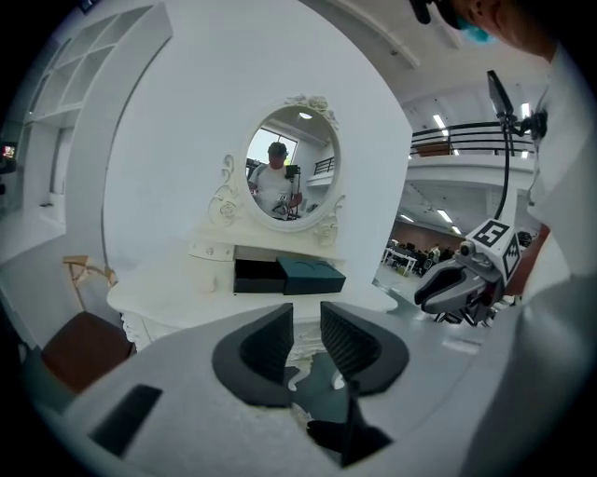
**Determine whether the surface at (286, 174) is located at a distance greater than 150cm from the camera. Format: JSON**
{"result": false}

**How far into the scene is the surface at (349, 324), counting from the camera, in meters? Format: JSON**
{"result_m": 0.067}

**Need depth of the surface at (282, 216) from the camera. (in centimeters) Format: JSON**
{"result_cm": 69.6}

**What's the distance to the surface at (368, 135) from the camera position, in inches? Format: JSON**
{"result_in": 28.8}

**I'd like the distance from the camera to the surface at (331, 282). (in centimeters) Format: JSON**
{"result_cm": 50.3}

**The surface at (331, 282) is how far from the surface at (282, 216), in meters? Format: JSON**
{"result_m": 0.396}

